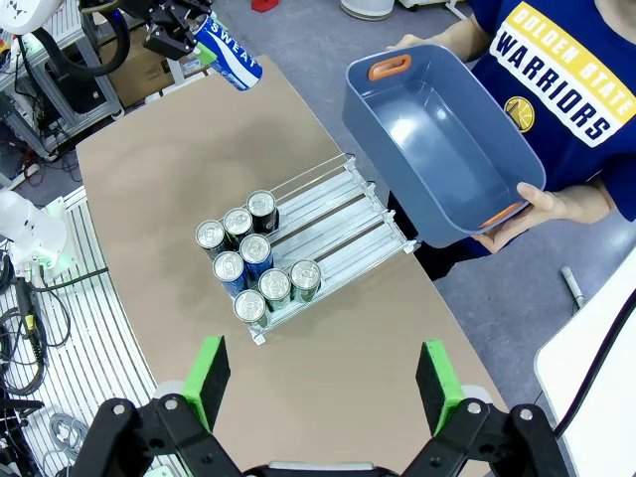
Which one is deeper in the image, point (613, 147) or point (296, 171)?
point (296, 171)
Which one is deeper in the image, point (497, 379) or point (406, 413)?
point (497, 379)
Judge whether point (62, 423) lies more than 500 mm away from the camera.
yes
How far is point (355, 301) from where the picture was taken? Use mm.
about 710 mm
